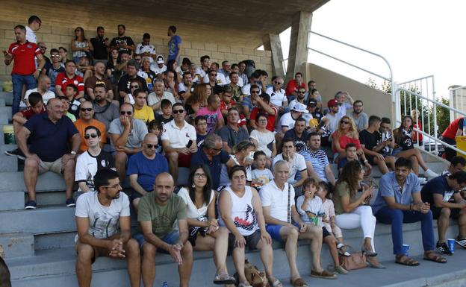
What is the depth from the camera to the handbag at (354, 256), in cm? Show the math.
Edge pixels: (339, 258), (366, 258)
True span across the view ≈ 31.8 cm
Apparent span = 366 - 339 = 27 px
Focal length ≈ 490 px
Distance from the camera = focal length · true span / apparent span = 490 · 31.8 / 27 = 577.1 cm
